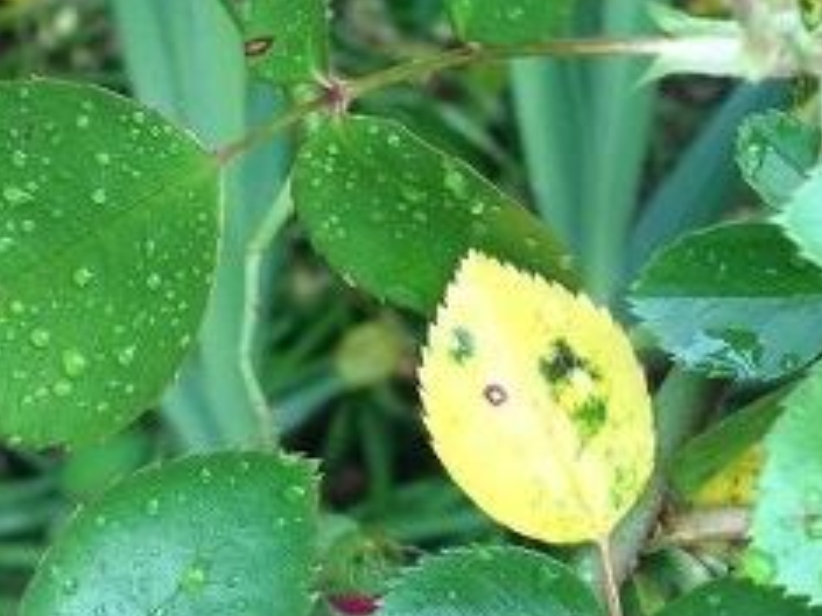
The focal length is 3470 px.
Depth to point (68, 208), please.
About 50.5 centimeters.
What is the distance between the camera and the yellowing leaf at (536, 404)?
About 47.5 centimeters.
the depth at point (571, 439)?
About 47.9 centimeters.
Say the depth of point (26, 383).
About 49.6 centimeters.
Along the viewing direction, how far away is point (110, 537)?
About 49.8 centimeters.
Could you work out the distance between point (26, 383) and the yellowing leaf at (536, 404)?
About 7.7 centimeters.
